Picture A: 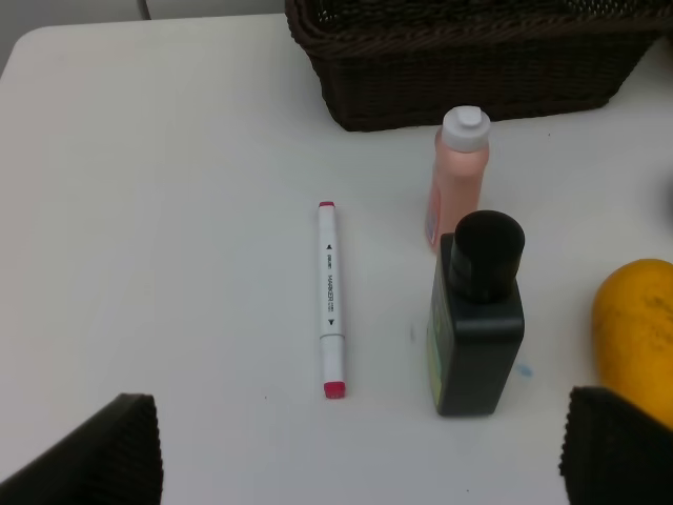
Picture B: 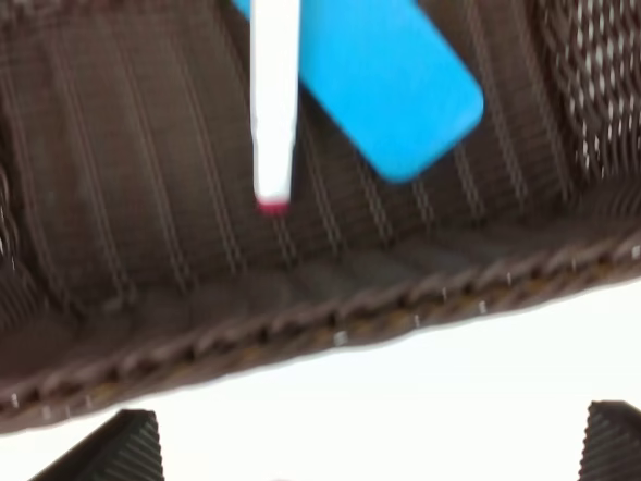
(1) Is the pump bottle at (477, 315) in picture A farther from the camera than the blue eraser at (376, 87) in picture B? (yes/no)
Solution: Yes
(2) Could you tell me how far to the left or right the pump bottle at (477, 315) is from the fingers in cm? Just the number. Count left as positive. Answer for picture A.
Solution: -6.2
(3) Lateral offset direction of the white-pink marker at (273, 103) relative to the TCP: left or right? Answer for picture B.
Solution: left
